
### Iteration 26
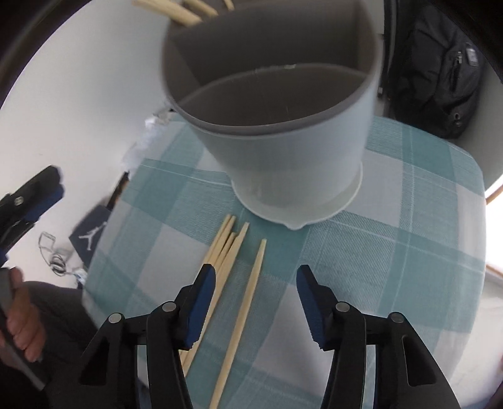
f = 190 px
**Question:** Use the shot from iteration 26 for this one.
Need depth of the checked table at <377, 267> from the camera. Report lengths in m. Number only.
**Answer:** 0.122

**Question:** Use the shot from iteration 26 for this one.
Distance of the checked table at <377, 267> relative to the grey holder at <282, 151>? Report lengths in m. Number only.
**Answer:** 0.114


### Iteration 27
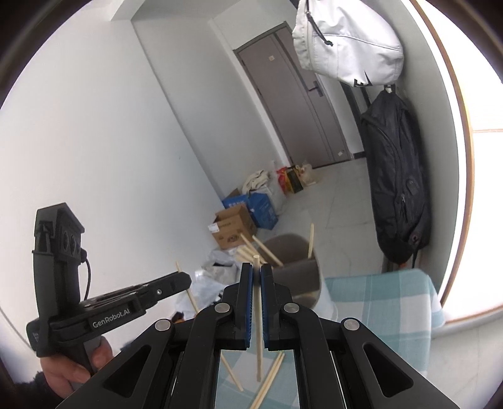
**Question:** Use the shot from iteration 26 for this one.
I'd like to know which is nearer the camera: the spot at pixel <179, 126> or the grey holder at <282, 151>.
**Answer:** grey holder at <282, 151>

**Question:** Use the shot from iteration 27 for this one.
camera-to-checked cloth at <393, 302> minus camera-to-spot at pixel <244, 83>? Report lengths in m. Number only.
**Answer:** -1.871


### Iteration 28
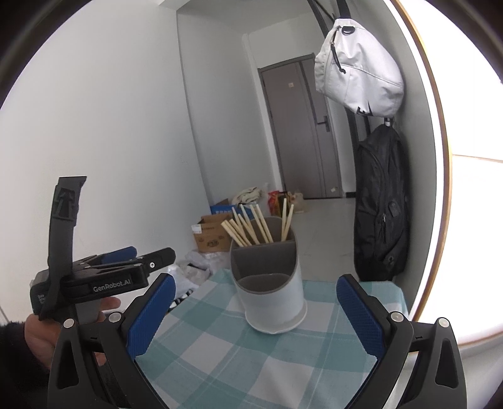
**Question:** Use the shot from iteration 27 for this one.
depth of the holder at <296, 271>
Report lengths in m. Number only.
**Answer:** 0.285

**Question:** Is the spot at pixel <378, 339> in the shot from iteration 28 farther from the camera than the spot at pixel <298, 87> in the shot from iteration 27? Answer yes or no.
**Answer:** No.

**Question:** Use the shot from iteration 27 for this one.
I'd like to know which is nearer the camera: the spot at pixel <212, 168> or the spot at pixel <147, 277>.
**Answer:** spot at pixel <147, 277>

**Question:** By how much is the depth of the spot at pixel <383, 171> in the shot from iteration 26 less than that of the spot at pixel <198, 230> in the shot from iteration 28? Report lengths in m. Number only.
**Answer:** 1.139

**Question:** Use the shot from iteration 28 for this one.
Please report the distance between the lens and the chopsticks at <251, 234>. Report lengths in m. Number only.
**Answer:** 0.338

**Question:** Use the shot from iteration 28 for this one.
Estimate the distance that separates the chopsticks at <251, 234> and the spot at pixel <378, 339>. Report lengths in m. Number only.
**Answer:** 0.288

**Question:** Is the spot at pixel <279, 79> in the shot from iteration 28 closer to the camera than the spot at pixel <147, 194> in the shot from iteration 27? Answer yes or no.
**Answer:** No.

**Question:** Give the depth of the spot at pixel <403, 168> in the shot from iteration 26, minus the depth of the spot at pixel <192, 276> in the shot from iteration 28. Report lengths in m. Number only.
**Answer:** -1.004

